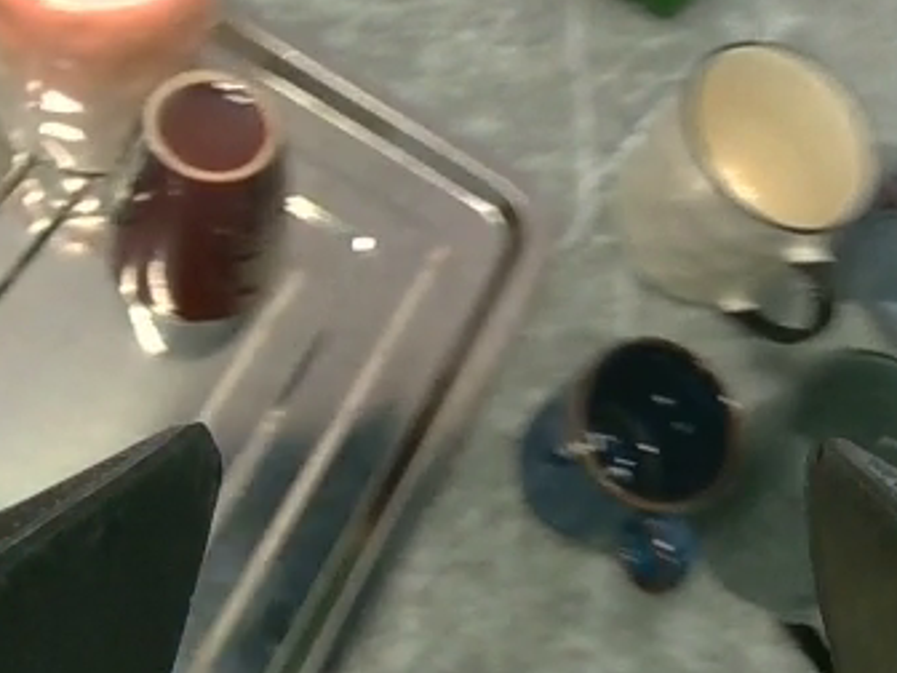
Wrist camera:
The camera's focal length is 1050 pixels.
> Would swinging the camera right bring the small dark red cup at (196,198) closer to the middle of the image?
no
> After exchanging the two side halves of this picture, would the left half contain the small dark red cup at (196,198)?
no
